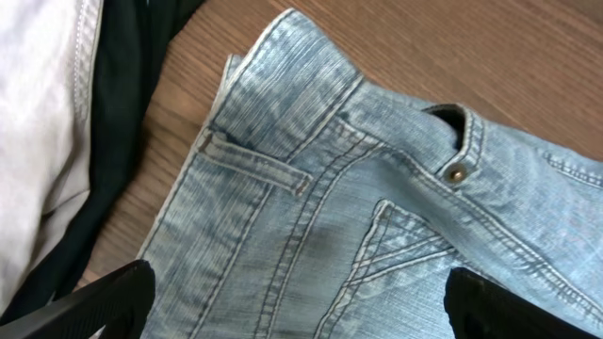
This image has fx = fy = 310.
Operator: Which way does the black garment at pixel [141, 24] travel if it's shoved inward, toward the photo's middle, right or left?
Robot: Right
Operator: If every pixel's x were replaced by width minus x, which side would the black garment at pixel [141, 24] land on, right or left?
Robot: Right
